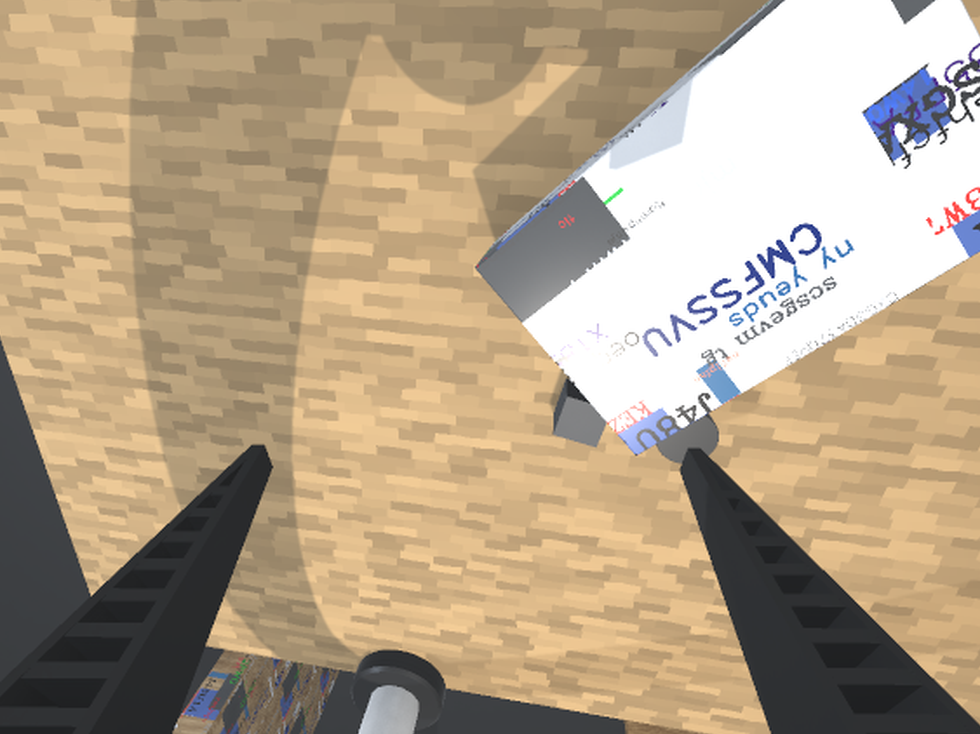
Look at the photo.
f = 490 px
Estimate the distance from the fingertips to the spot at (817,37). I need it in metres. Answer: 0.198 metres
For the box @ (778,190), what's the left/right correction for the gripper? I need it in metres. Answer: right by 0.121 metres
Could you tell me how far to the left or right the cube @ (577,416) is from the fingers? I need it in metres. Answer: right by 0.062 metres
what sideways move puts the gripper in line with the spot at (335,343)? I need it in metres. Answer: left by 0.104 metres
